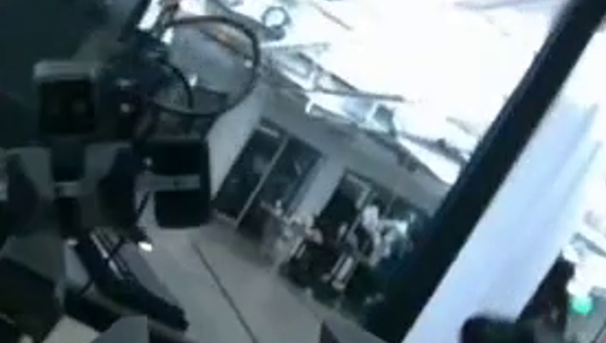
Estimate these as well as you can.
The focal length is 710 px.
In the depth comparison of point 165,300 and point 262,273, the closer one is point 165,300.
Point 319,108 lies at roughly 4.67 m from the camera.
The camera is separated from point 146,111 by 0.49 m.
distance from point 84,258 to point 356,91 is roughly 3.82 m
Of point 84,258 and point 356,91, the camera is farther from point 356,91.
